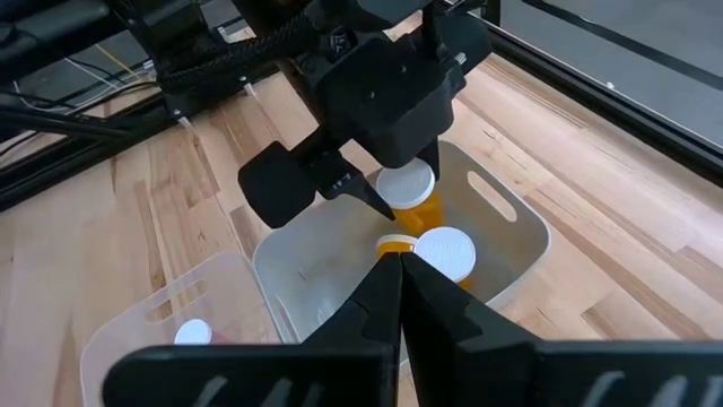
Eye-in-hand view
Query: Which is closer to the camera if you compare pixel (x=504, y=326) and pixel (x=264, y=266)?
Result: pixel (x=504, y=326)
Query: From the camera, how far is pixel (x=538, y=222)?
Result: 0.260 m
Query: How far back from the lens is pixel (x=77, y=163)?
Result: 0.519 m
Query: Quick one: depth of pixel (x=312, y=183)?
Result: 0.236 m
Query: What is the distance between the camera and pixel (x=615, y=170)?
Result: 0.359 m
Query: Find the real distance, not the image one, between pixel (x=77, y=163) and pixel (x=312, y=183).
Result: 0.479 m
